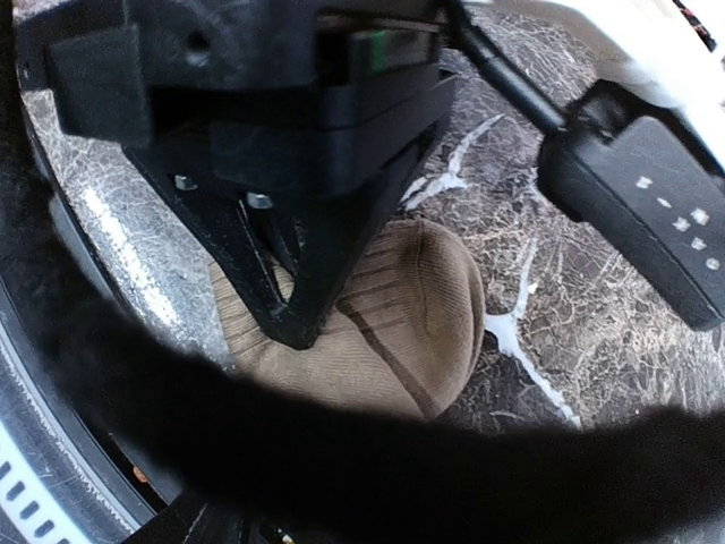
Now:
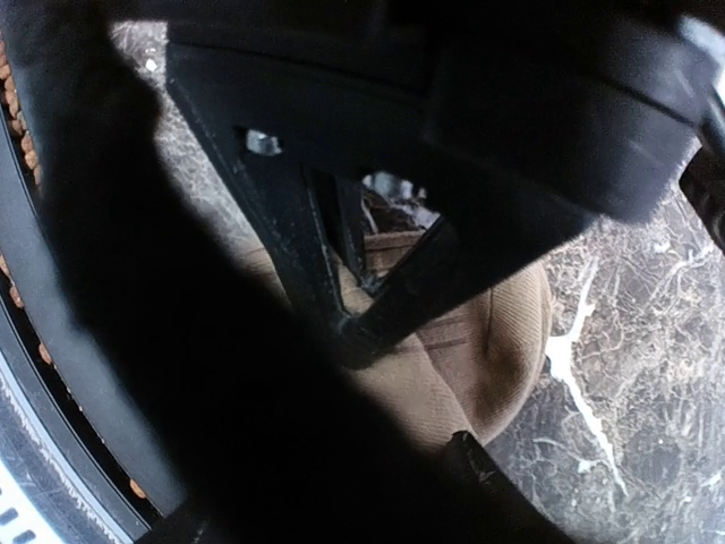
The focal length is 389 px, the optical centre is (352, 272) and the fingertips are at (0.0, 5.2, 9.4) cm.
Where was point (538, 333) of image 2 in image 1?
[467, 306]
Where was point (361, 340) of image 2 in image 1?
[291, 321]
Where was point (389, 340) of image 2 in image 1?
[310, 319]
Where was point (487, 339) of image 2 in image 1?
[425, 317]
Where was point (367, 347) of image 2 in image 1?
[297, 327]
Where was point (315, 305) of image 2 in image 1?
[255, 297]
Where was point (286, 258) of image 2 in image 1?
[225, 263]
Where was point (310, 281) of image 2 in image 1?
[247, 279]
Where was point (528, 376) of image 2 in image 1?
[463, 346]
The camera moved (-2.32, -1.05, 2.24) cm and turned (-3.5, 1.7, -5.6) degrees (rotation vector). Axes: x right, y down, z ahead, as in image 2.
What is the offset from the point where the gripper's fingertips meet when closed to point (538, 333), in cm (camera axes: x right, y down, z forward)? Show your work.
Match in image 1: (467, 306)
Lens distortion: too large to triangulate
Estimated depth ≈ 11.6 cm
Right of the camera ≈ 6.1 cm
Down from the camera ≈ 2.0 cm
From the fingertips = (right, down, depth) − fingertips = (6.1, 2.0, 11.6) − (0.0, 5.2, 9.4) = (6.1, -3.2, 2.2) cm
Would the fingertips close on that exact spot? no
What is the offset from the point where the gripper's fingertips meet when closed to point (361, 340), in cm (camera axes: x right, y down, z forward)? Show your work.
Match in image 1: (291, 321)
Lens distortion: small
Without the rotation = (291, 321) rotated by (3.5, -1.7, 5.6) degrees = (276, 291)
Disparity in x = 276 − 361 = -85 px
Pixels from centre = 276 − 352 = -76 px
Depth = (focal length × move right − pixels from centre × move ahead) ÷ disparity = (389 × (-2.32) − (-76) × 2.24) ÷ (-85) = (-902.48 − (-170.24)) ÷ (-85) = -732.24 ÷ (-85) = 8.6 cm
Right of the camera = (x − centre x) × depth ÷ focal length = (361 − 352) × 8.6 ÷ 389 = 0.2 cm
Down from the camera = (y − centre y) × depth ÷ focal length = (340 − 272) × 8.6 ÷ 389 = 1.5 cm
From the fingertips = (right, down, depth) − fingertips = (0.2, 1.5, 8.6) − (0.0, 5.2, 9.4) = (0.2, -3.7, -0.8) cm
Would the fingertips close on that exact spot? no
